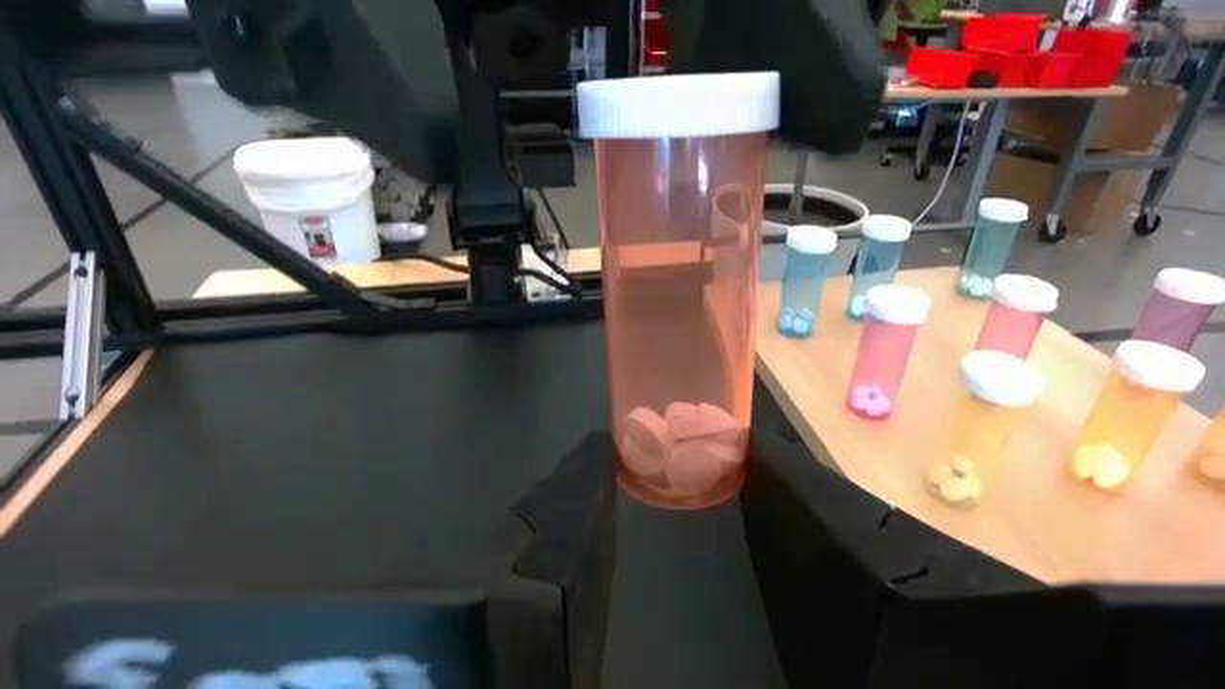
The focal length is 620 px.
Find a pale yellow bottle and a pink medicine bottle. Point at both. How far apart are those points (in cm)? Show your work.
Pale yellow bottle: at (1155, 376), depth: about 23.3 cm
Pink medicine bottle: at (678, 127), depth: about 7.7 cm
Difference in the image plane: about 20.2 cm
Depth difference = 23.3 - 7.7 = 15.6 cm
Straight-line distance = sqrt(difference in the image plane^2 + depth difference^2) = sqrt(20.2^2 + 15.6^2) = 25.5 cm
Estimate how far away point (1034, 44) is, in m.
2.524
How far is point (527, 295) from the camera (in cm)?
68.6
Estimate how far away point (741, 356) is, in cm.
9.4
